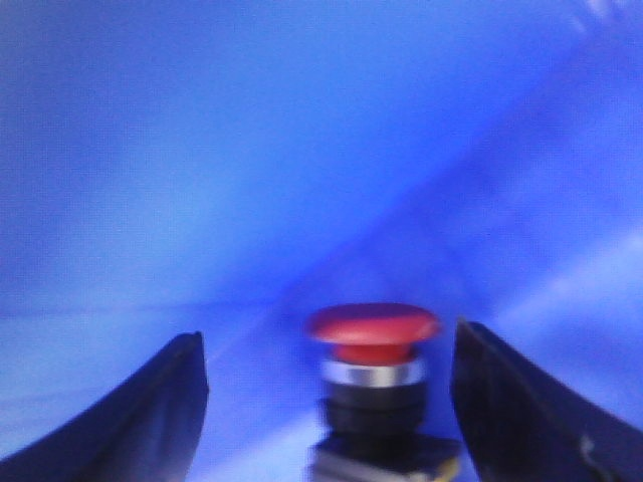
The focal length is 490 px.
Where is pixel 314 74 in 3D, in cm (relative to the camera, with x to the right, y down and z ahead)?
(-0.1, -2.9, 9.5)

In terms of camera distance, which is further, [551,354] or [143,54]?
[551,354]

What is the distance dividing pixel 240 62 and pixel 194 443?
0.078 meters

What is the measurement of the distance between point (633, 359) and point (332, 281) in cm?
9.6

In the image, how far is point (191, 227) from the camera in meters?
0.123

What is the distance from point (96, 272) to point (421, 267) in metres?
0.100

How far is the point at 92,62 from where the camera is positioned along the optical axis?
0.075m

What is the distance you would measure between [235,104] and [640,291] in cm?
11.2

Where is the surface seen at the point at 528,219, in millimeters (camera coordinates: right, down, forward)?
(62, -3, 147)

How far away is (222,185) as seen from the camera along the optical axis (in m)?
0.113

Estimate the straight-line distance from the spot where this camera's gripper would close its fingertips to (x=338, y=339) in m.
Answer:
0.022

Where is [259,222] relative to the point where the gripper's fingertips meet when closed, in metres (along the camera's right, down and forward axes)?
(-0.019, -0.034, 0.017)

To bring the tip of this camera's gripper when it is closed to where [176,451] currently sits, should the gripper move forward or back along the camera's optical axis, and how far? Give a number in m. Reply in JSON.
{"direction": "back", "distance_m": 0.020}

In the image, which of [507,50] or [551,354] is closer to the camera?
[507,50]

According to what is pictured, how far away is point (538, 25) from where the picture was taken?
10.8 centimetres

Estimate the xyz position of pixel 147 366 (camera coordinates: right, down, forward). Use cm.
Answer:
(-3.3, 2.6, 9.6)

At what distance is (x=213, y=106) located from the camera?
0.301 feet

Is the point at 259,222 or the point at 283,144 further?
the point at 259,222

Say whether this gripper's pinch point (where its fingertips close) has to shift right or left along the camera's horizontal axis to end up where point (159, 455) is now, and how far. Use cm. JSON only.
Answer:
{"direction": "left", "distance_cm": 3.1}

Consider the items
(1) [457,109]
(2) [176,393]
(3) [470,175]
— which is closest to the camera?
(2) [176,393]

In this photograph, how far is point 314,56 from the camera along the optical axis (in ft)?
0.297

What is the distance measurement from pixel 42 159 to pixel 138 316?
78 millimetres

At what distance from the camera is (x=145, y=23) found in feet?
0.240

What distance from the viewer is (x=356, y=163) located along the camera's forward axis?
0.127m

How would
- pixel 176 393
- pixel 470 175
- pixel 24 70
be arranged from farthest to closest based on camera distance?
pixel 470 175 → pixel 176 393 → pixel 24 70

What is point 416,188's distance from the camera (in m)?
0.153
